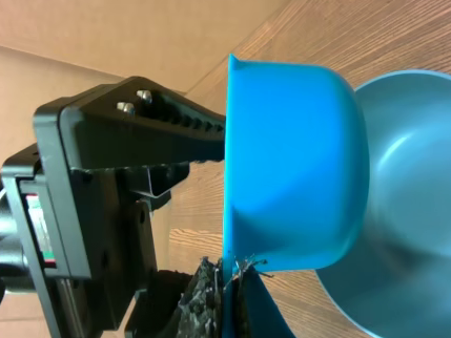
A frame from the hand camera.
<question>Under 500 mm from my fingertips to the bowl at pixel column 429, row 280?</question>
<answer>Yep</answer>
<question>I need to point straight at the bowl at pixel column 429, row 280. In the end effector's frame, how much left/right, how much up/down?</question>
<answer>Right 141 mm / down 114 mm</answer>
